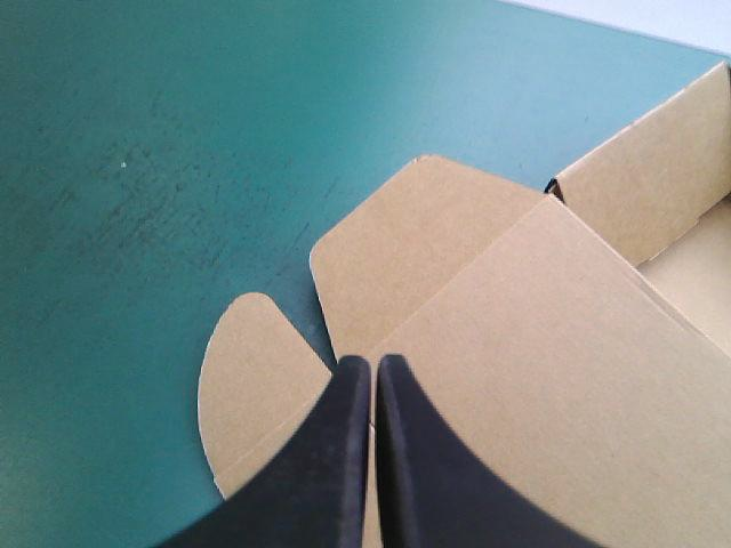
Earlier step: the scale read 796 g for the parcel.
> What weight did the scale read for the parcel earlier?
796 g
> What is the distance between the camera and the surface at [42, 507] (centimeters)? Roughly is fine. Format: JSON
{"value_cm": 35}
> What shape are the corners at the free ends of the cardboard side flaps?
They are rounded rather than sharp.
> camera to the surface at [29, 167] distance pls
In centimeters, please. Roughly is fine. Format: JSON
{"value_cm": 49}
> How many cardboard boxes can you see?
One
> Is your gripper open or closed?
Closed, or nearly so
